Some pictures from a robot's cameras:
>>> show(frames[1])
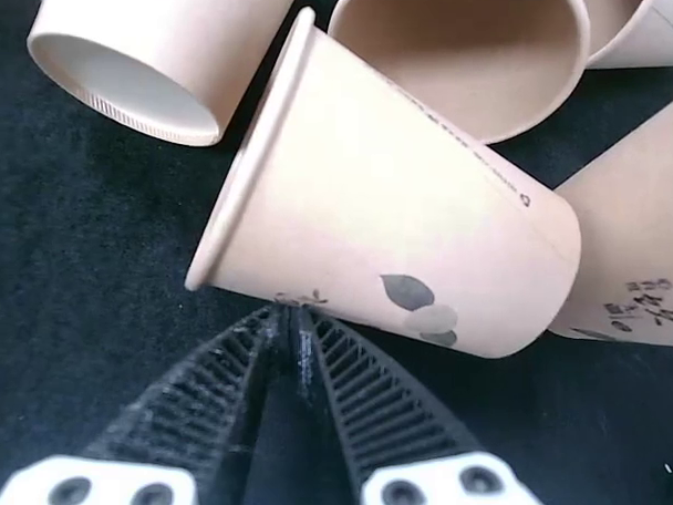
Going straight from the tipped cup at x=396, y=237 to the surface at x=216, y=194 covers 0.08 meters.
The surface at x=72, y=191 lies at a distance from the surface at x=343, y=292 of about 0.10 meters.
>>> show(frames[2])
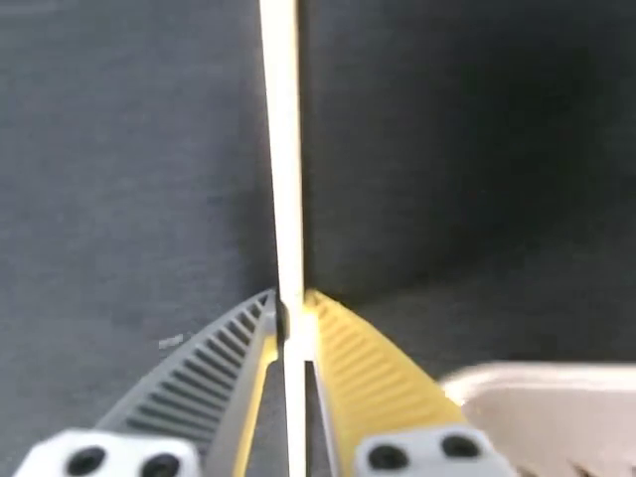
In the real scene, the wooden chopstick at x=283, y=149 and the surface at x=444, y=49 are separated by 0.04 meters, point to point.
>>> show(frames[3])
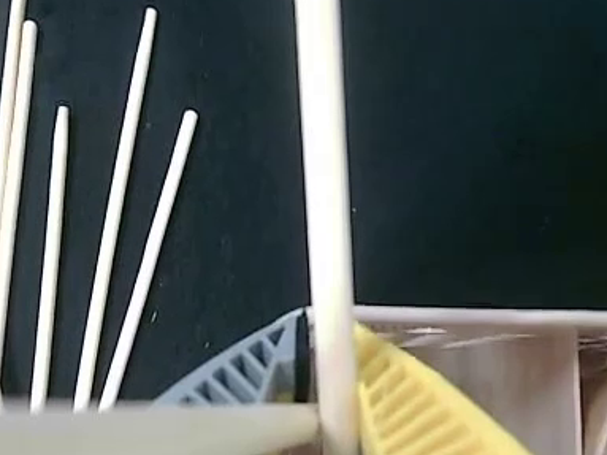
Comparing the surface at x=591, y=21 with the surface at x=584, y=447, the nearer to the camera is the surface at x=584, y=447.
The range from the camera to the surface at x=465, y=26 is 0.34 meters.
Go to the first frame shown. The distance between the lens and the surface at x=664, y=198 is 0.11 meters.
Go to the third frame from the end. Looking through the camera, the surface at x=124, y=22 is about 0.11 meters away.
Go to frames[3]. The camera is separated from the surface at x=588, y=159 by 0.32 meters.
